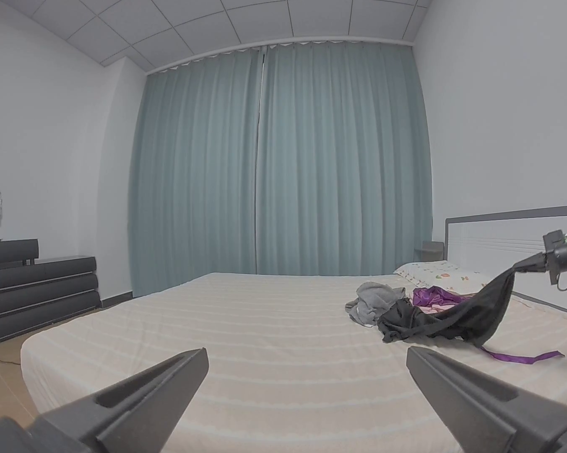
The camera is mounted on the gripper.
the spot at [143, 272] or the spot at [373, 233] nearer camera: the spot at [373, 233]
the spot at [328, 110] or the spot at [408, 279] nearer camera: the spot at [408, 279]
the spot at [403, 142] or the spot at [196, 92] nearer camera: the spot at [403, 142]
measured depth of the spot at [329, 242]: 6.4 feet
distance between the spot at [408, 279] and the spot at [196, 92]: 9.3 feet
